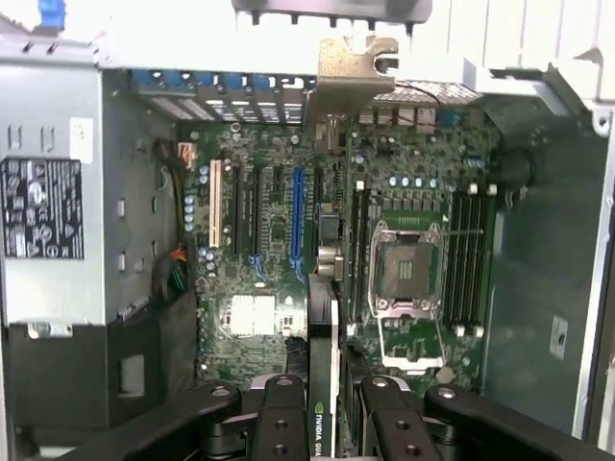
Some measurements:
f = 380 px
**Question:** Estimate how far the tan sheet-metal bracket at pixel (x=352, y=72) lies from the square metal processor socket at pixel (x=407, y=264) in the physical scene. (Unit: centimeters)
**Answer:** That's roughly 30.9 cm.

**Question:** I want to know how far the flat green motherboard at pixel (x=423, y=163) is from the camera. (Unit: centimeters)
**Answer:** Its depth is about 38.6 cm.

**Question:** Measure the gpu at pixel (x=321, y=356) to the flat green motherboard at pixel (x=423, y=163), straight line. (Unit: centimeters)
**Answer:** Around 30.1 cm.

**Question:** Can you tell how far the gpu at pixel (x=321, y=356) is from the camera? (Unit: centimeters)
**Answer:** Approximately 13.2 cm.

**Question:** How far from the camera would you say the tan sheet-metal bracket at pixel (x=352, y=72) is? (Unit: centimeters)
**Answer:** It's roughly 11.1 cm from the lens.

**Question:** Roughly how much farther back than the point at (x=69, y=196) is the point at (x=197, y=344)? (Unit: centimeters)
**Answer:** Approximately 16.3 cm.

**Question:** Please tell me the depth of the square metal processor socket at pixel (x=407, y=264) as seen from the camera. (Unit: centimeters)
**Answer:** Roughly 39.5 cm.

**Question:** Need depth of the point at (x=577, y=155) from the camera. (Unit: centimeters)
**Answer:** 27.2 cm, roughly.

